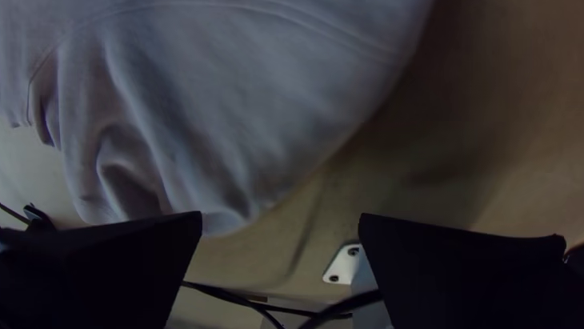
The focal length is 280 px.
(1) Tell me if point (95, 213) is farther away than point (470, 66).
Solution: Yes.
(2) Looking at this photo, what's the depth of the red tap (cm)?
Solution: No red tap in view.
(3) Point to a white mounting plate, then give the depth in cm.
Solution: (342, 264), 17.8cm
